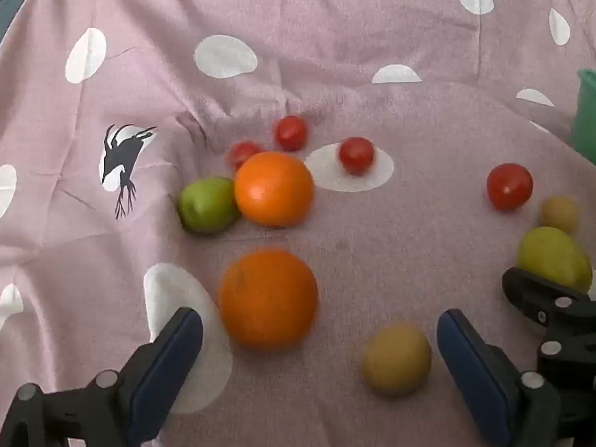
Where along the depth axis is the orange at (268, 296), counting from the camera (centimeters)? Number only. 11.5
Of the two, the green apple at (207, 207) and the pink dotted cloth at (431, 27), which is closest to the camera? green apple
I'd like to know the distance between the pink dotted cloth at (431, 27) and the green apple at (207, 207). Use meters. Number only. 0.330
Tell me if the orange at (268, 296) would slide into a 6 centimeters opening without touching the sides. Yes.
